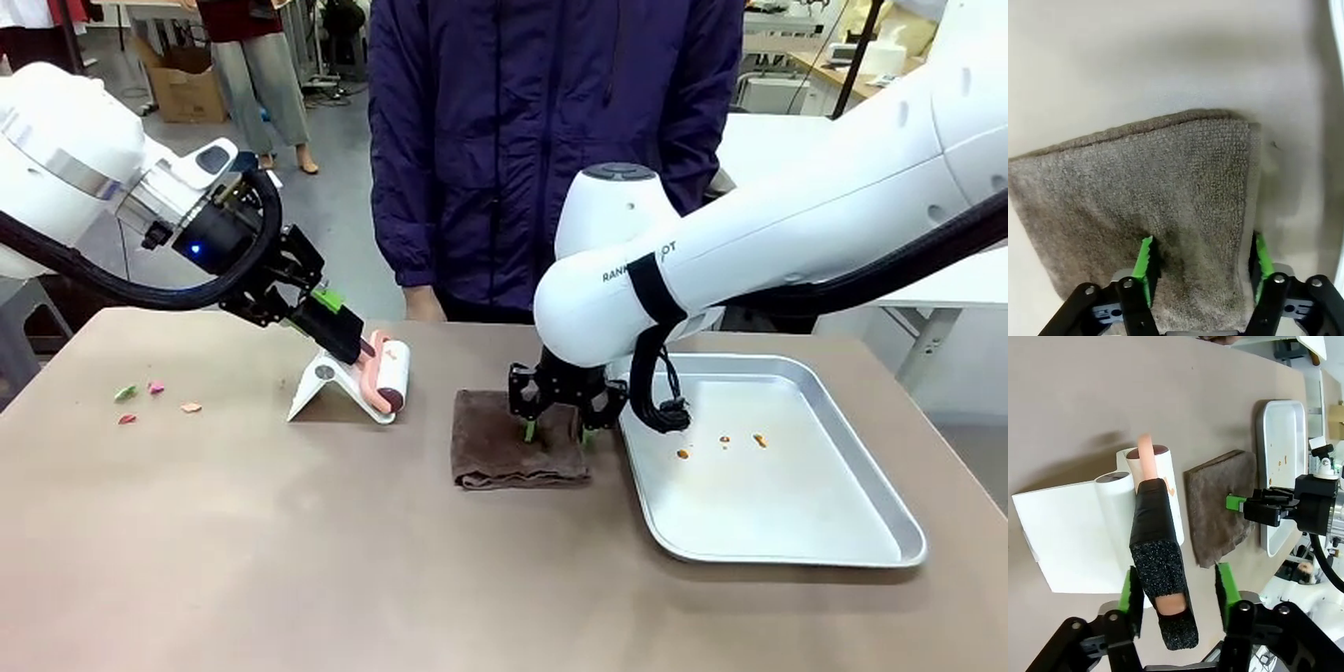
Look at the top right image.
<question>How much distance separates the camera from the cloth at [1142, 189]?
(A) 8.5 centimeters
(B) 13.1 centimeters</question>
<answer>B</answer>
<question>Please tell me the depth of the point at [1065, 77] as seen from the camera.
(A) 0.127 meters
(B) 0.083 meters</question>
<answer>A</answer>
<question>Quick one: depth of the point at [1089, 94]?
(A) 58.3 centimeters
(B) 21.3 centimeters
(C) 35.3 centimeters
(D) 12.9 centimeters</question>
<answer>D</answer>
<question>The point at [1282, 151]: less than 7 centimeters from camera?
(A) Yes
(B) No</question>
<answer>B</answer>
